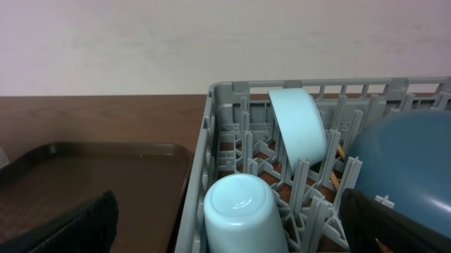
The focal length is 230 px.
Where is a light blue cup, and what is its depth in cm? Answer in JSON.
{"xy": [243, 222], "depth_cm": 15.9}
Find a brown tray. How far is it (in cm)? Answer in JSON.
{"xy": [66, 171], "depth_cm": 36.4}
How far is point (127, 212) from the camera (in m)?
0.293
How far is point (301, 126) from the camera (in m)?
0.252
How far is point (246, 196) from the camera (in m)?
0.178
